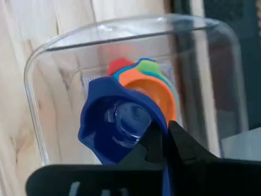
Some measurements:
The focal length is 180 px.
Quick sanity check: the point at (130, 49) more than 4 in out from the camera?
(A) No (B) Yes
(B) Yes
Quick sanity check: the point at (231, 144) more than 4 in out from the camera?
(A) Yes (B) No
(A) Yes
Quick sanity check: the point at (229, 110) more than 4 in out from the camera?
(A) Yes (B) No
(A) Yes
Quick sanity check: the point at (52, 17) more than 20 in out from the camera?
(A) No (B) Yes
(A) No
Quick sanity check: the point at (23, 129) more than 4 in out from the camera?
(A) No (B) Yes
(B) Yes
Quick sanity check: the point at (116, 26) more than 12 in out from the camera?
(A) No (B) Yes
(A) No
